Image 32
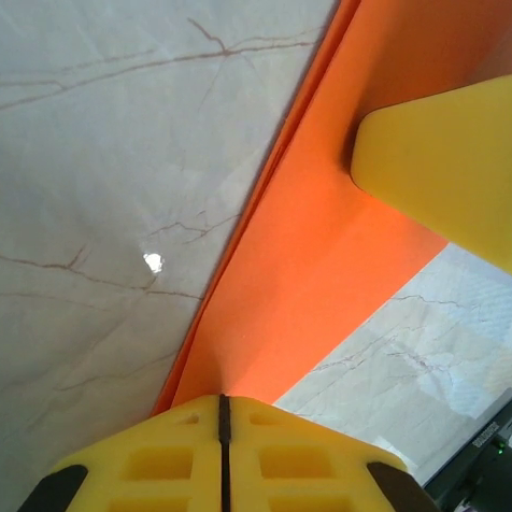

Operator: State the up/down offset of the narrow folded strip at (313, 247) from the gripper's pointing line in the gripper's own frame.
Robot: Go 3.2 cm up.
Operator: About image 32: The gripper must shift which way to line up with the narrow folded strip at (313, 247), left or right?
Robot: Right, no doubt.
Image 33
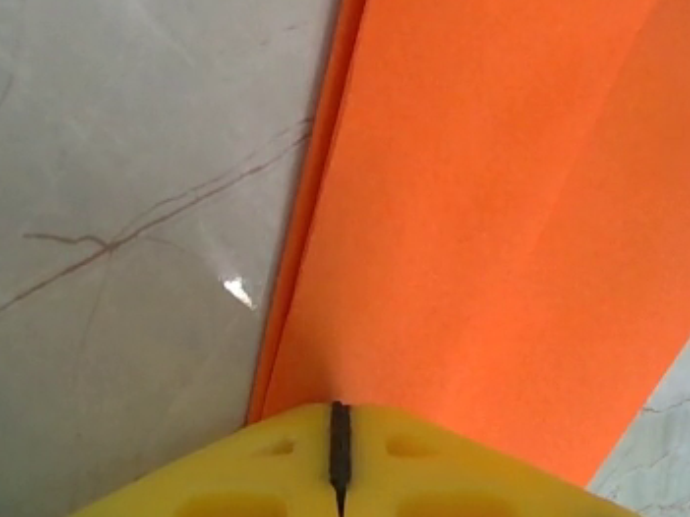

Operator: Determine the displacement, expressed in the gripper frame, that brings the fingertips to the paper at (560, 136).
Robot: You'd move 3.2 cm right, 2.7 cm up and 3.2 cm forward.
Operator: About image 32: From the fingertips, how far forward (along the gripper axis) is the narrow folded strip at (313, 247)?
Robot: 2.0 cm along the approach axis.
